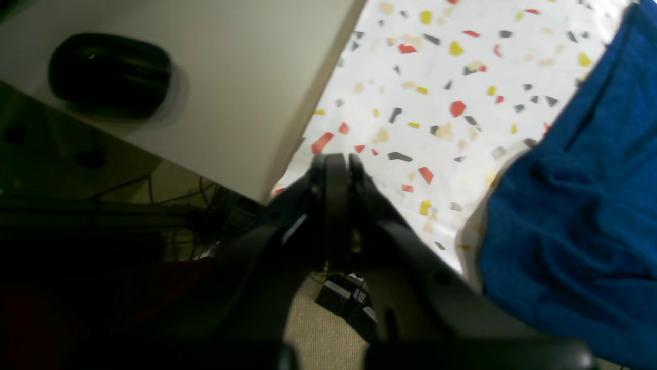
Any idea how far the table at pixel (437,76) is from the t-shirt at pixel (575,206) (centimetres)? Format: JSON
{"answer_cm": 14}
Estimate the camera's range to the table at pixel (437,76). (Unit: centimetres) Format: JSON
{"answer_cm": 23}
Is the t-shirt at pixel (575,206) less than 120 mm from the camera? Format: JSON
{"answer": false}
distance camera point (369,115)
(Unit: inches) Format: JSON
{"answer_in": 9}
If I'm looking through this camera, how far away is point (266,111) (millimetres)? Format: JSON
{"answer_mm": 240}
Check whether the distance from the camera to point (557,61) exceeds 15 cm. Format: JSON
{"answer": true}
